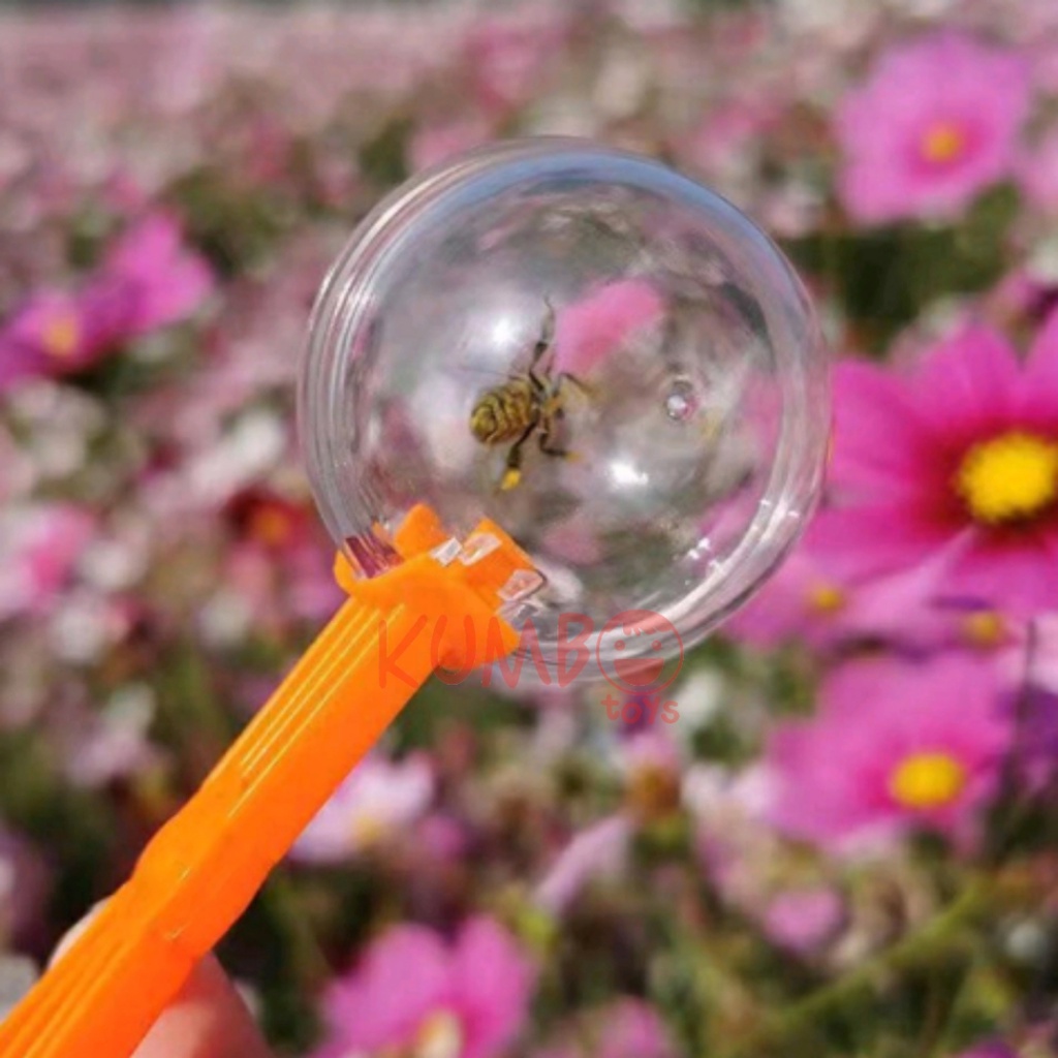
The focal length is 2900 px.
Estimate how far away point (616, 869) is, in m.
0.503
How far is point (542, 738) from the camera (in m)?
0.542
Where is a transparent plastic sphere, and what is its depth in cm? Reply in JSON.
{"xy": [571, 383], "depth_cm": 36.9}
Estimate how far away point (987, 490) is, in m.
0.441
